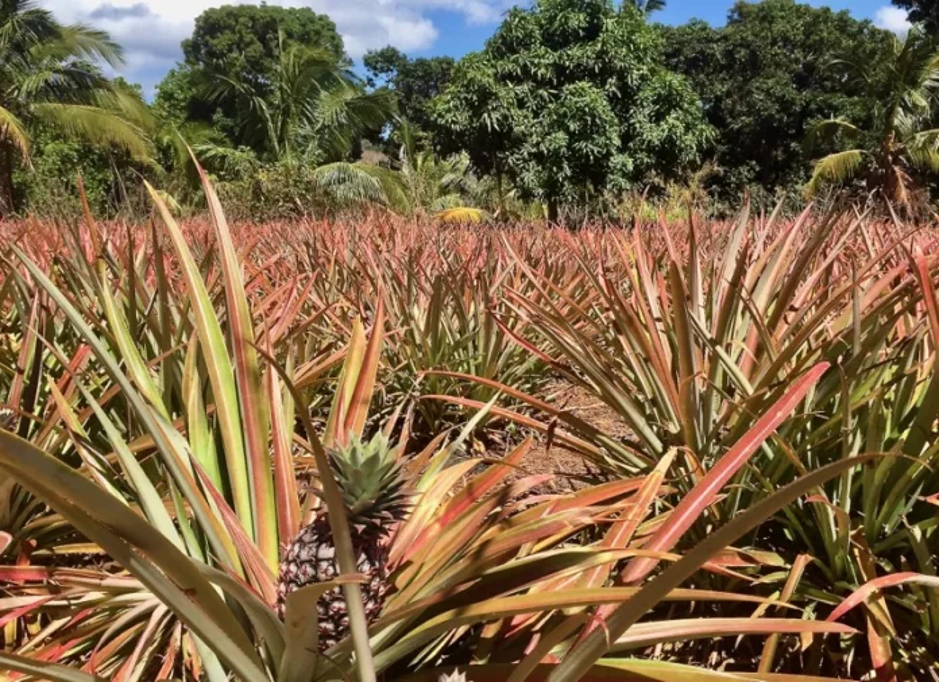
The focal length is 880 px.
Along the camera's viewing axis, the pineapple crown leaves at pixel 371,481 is 951 mm out.
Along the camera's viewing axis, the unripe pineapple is 992 mm out.
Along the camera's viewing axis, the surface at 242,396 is 1188 mm out.
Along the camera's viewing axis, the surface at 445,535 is 1157 mm out.
